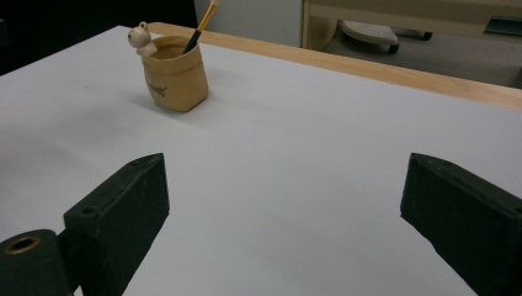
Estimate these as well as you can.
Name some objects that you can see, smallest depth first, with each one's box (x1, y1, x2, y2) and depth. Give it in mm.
white animal figurine: [128, 22, 158, 57], 311 mm
brown pen holder: [142, 36, 208, 112], 328 mm
office chair: [341, 21, 432, 54], 1679 mm

